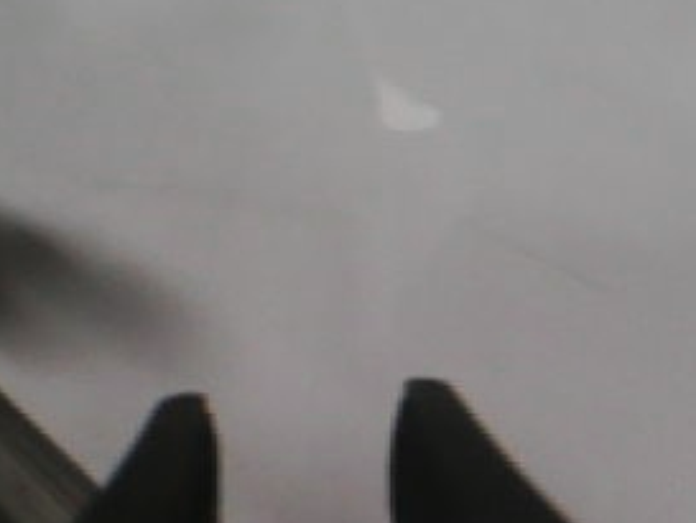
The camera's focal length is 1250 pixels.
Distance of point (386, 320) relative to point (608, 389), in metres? about 0.040 m
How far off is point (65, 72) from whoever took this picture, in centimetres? about 26.1 cm
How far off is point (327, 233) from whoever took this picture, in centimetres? about 22.4 cm
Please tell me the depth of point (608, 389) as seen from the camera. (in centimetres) about 19.6 cm
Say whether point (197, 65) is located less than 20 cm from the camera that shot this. no
